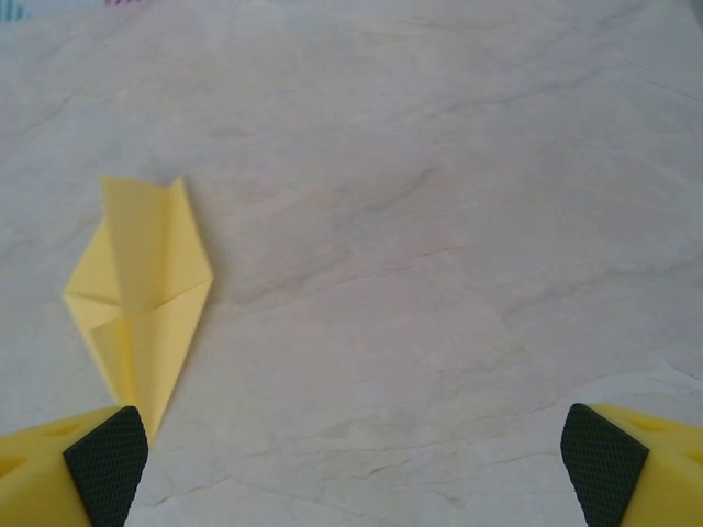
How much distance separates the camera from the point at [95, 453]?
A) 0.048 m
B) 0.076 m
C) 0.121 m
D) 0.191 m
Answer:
B)
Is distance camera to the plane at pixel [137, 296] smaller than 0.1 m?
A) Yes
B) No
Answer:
B)
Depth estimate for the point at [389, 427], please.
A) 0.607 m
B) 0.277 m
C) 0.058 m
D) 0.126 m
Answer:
B)
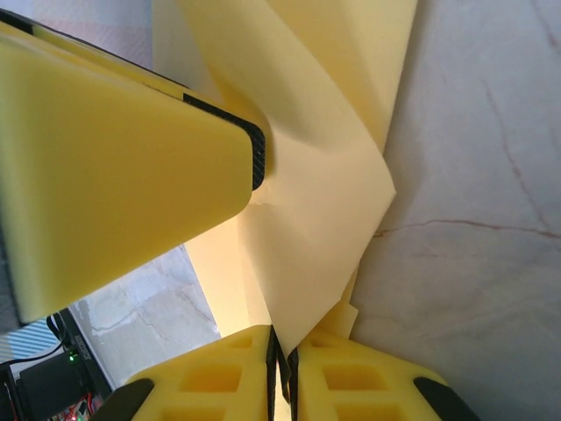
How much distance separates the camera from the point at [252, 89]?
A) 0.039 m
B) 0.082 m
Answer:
B)
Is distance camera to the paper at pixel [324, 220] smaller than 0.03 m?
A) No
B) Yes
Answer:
A)
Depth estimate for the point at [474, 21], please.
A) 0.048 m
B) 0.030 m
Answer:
A)
